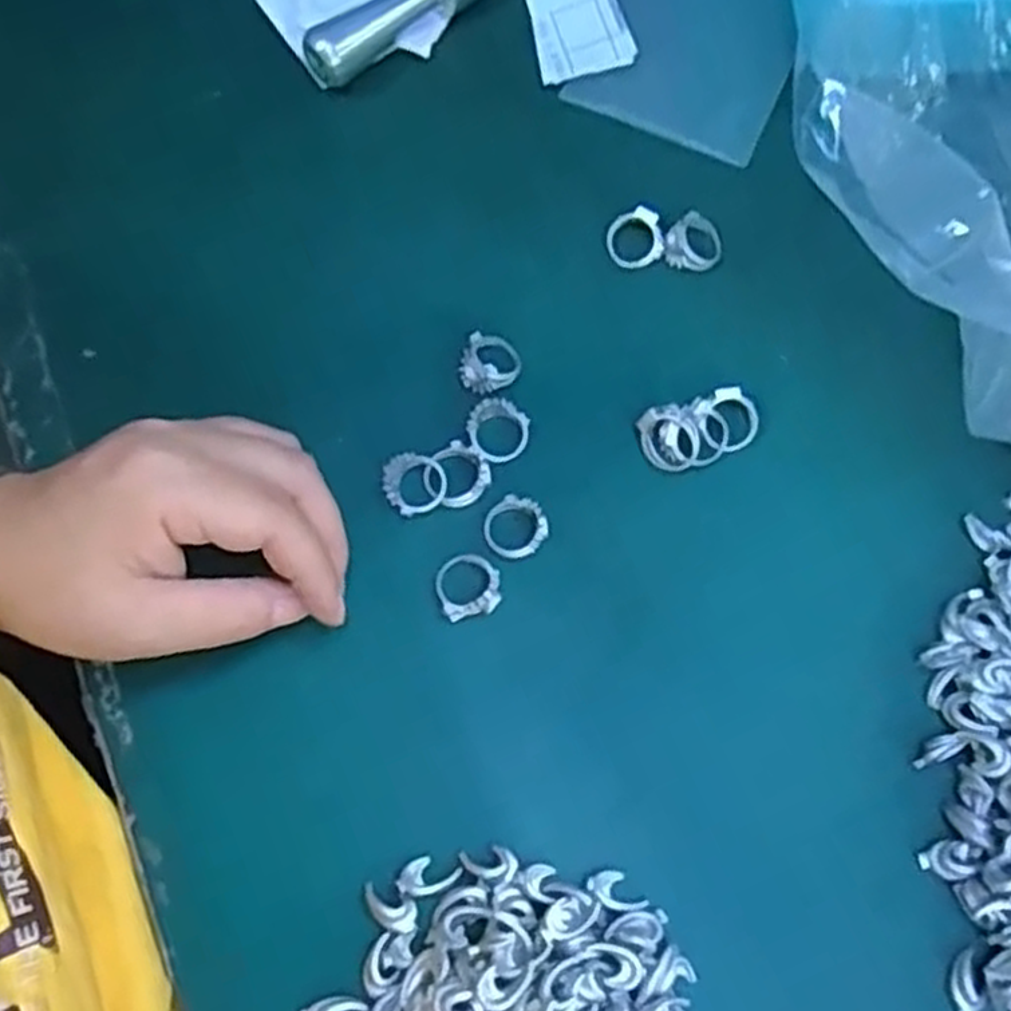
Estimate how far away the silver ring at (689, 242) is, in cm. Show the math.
Opposite edges: (692, 210), (693, 273)
Physical span ≈ 2.4 cm
Span in pixels = √((693 − 692)² + (273 − 210)²) = 63 px
Focal length ≈ 990 px
Distance = focal length × physical span ÷ span in pixels = 990 × 2.4 ÷ 63 = 37.7 cm
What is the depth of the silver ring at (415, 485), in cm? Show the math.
Opposite edges: (381, 484), (448, 484)
Physical span ≈ 2.4 cm
Span in pixels = 448 − 381 = 67 px
Distance = focal length × physical span ÷ span in pixels = 990 × 2.4 ÷ 67 = 35.5 cm
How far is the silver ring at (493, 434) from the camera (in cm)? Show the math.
Opposite edges: (497, 395), (497, 465)
Physical span ≈ 2.5 cm
Span in pixels = 465 − 395 = 70 px
Distance = focal length × physical span ÷ span in pixels = 990 × 2.5 ÷ 70 = 35.4 cm
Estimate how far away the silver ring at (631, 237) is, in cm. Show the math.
Opposite edges: (640, 204), (639, 271)
Physical span ≈ 2.5 cm
Span in pixels = √((640 − 639)² + (271 − 204)²) = 67 px
Distance = focal length × physical span ÷ span in pixels = 990 × 2.5 ÷ 67 = 36.9 cm
